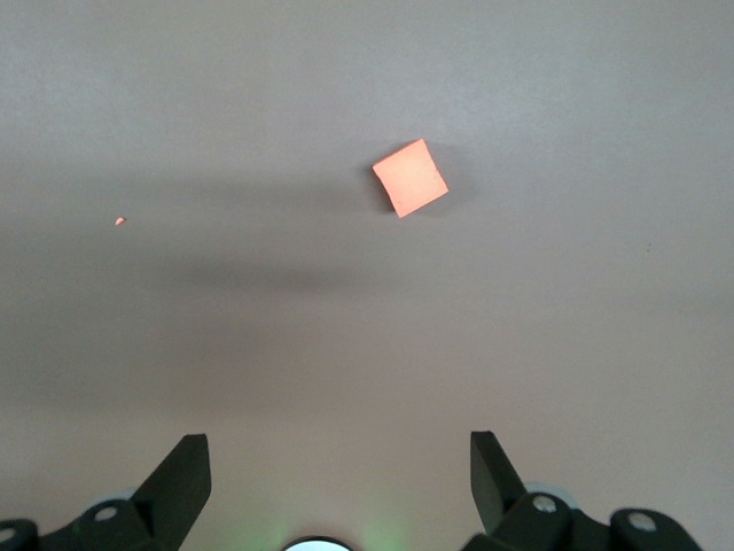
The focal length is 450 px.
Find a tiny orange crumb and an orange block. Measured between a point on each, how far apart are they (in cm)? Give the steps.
Tiny orange crumb: pixel (118, 220), depth ≈ 54.5 cm
Orange block: pixel (411, 179), depth ≈ 49.8 cm
Offset in the image plane ≈ 35.9 cm
Depth offset = 54.5 − 49.8 = 4.7 cm
Total distance = √(offset in the image plane² + depth offset²) = √(35.9² + 4.7²) = 36.2 cm
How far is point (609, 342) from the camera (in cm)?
56.7
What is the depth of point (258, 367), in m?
0.59
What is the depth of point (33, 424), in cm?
63.1
